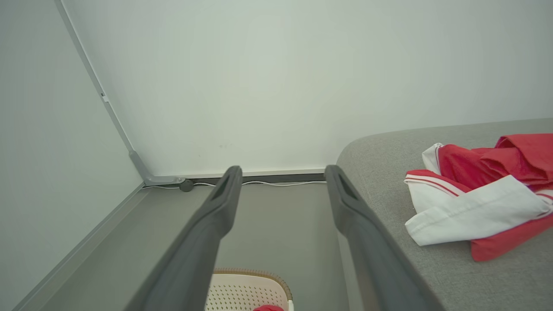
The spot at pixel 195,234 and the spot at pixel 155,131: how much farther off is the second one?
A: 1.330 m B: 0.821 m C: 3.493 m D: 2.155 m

B

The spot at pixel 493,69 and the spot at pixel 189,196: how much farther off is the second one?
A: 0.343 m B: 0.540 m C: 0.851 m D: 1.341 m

A

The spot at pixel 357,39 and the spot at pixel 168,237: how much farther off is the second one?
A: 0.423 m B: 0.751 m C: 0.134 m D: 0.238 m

C

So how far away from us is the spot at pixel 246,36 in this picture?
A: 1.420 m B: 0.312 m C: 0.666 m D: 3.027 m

C

